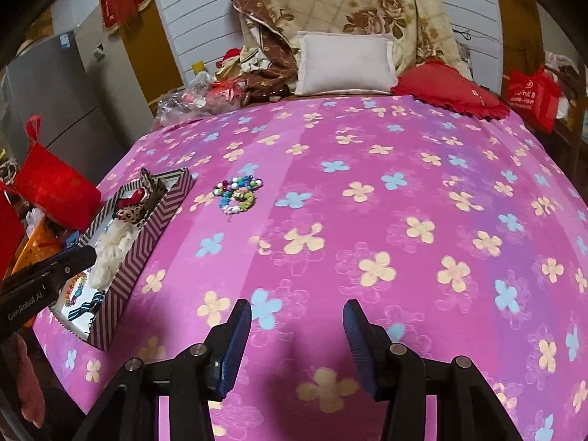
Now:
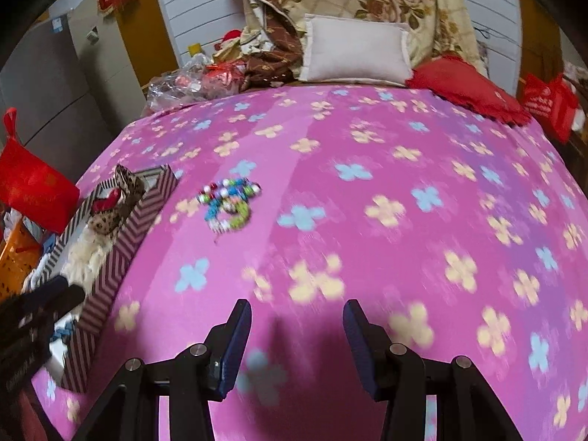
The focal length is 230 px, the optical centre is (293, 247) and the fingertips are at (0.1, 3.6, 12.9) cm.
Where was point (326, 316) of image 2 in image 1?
[311, 262]
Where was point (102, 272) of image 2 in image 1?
[133, 248]
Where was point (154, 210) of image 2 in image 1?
[177, 202]
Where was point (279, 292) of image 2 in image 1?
[276, 249]
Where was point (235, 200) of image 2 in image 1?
[243, 191]
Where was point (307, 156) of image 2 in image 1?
[299, 157]
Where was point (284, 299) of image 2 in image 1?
[280, 253]
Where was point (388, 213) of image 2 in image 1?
[360, 193]
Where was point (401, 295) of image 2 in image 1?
[368, 247]
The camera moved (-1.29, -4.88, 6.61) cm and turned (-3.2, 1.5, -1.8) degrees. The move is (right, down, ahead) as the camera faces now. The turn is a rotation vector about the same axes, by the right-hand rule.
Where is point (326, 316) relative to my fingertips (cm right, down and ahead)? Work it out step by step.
Match in image 1: (311, 262)
Lens distortion: small
Corrected for the turn = (311, 262) rotated by (3.2, -1.5, 1.8) degrees = (305, 250)
Parallax in y = 250 - 316 = -66 px
Pixels from centre = 250 - 247 = 3 px
Depth = (focal length * move down - pixels from centre * move ahead) / parallax = (230 * (-4.88) - 3 * 6.61) / (-66) = (-1122.4 - 19.83) / (-66) = -1142.23 / (-66) = 17.3 cm
Right of the camera ~ 2.6 cm
Down from the camera ~ 5.4 cm
Offset = (right, down, depth) - fingertips = (2.6, 5.4, 17.3) - (0.1, 3.6, 12.9) = (2.5, 1.8, 4.4) cm
Is that point where the fingertips would close? no
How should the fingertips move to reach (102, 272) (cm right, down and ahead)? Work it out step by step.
Match in image 1: (133, 248)
Lens distortion: too large to triangulate
Depth ~ 18.6 cm
Right of the camera ~ -21.1 cm
Down from the camera ~ 2.8 cm
Offset = (right, down, depth) - fingertips = (-21.1, 2.8, 18.6) - (0.1, 3.6, 12.9) = (-21.2, -0.8, 5.7) cm
Is that point where the fingertips would close? no
